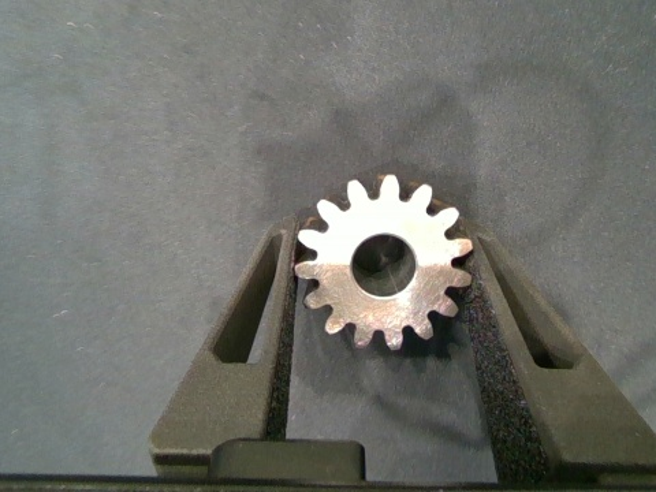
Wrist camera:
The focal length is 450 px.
Of the pair point column 174, row 462 and point column 257, row 137, the one farther out is point column 257, row 137.
Of the pair point column 234, row 324 and point column 373, row 425, the one farther out is point column 373, row 425.
Judging by eye, point column 562, row 196 is five inches from the camera.
The z-distance from the camera to point column 175, row 323 is five inches.
The z-distance from the camera to point column 123, row 365 is six inches.
